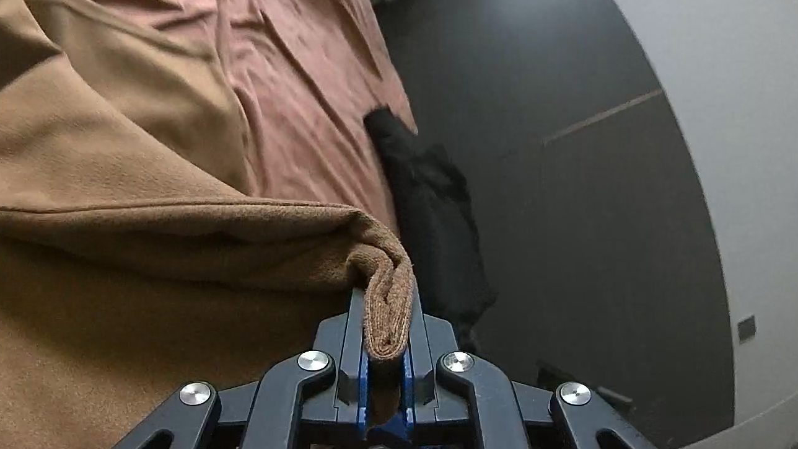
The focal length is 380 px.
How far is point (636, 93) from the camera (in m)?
1.114
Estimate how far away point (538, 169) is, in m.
1.289
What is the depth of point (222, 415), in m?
0.065
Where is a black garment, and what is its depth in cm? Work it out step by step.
Position in the image: (438, 233)
Edge pixels: (407, 127), (471, 329)
Size in pixels = sqrt((471 - 407)**2 + (329 - 127)**2) = 212 px
Physical size ~ 31.7 cm
Distance = focal length * physical size / size in pixels = 380 * 31.7 / 212 = 56.8 cm
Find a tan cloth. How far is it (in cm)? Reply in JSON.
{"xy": [77, 261], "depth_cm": 11.3}
